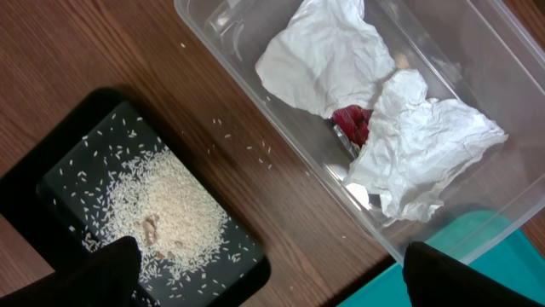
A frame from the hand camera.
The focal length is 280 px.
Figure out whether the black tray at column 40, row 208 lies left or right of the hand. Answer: Left.
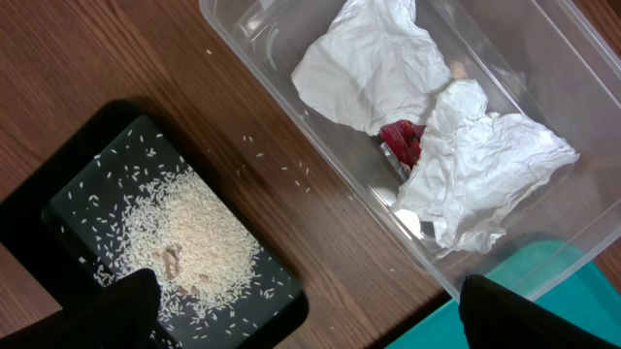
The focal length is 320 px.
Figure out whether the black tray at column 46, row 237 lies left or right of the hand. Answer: Left.
